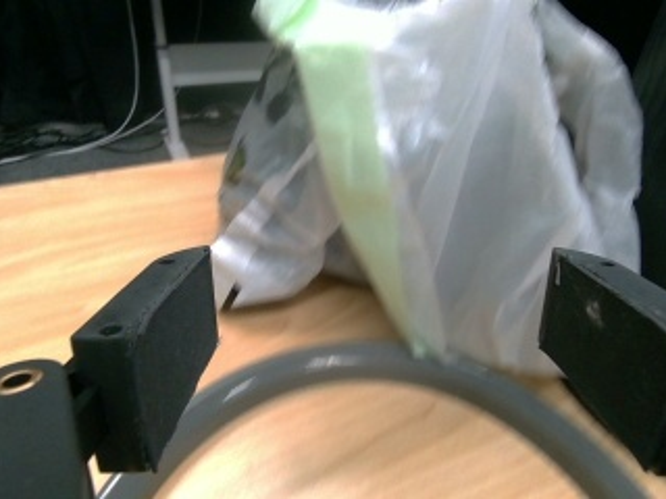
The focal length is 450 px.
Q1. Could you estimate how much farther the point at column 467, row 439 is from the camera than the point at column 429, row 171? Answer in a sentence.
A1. The range offset of the point at column 467, row 439 beyond the point at column 429, row 171 is 4.9 centimetres.

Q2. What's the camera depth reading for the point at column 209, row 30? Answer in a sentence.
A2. In camera coordinates, the point at column 209, row 30 has a depth of 175.8 centimetres.

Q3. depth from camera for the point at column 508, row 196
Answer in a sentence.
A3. From the lens, the point at column 508, row 196 is about 19.1 centimetres away.

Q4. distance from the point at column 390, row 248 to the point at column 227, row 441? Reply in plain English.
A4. Straight-line distance, the point at column 390, row 248 to the point at column 227, row 441: 12.8 centimetres.

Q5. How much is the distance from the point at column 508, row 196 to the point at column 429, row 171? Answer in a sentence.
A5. A straight line from the point at column 508, row 196 to the point at column 429, row 171 would be 3.5 centimetres long.

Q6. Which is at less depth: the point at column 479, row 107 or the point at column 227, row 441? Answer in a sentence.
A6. Of the point at column 479, row 107 and the point at column 227, row 441, the shallower in depth is the point at column 479, row 107.

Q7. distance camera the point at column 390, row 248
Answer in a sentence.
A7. Relative to the camera, the point at column 390, row 248 sits at a depth of 20.0 centimetres.

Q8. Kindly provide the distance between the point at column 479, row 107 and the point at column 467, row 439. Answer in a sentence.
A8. A string stretched from the point at column 479, row 107 to the point at column 467, row 439 would measure 16.9 centimetres.

